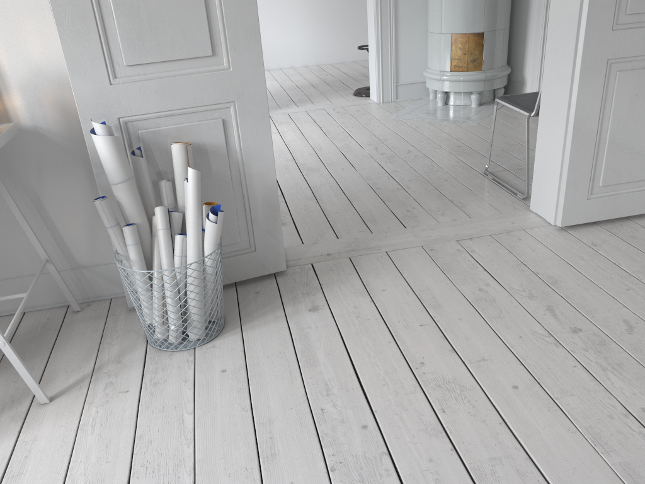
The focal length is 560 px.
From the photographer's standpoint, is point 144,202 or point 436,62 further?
point 436,62

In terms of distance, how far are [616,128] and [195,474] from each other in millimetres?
2212

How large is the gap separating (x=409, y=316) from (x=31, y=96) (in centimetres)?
159

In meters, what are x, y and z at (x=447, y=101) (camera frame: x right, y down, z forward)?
(1.14, -1.27, 5.11)

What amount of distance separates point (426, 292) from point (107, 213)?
1233 mm

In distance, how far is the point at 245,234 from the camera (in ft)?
7.57

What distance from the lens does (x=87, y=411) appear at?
5.71 feet

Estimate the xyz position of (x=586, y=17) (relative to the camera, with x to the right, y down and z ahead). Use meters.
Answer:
(1.05, -0.89, 2.23)

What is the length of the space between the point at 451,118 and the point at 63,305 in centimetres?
342

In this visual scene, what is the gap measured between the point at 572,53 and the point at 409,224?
1048mm

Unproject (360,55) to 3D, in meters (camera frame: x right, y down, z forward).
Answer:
(0.54, -2.62, 7.92)

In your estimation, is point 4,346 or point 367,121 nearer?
point 4,346

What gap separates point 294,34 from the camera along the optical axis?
762 cm

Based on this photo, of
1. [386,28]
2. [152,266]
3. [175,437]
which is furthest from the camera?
[386,28]

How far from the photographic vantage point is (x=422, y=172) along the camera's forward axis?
11.5 ft

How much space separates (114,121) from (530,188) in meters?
2.25

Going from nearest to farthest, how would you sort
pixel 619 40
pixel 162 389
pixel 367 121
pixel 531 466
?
pixel 531 466, pixel 162 389, pixel 619 40, pixel 367 121

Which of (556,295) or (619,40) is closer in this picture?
(556,295)

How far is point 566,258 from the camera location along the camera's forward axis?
240 centimetres

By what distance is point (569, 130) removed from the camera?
2.45 m

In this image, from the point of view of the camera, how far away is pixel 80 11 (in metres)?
1.79

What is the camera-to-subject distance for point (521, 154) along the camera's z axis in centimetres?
371

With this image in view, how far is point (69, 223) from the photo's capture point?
2.21m
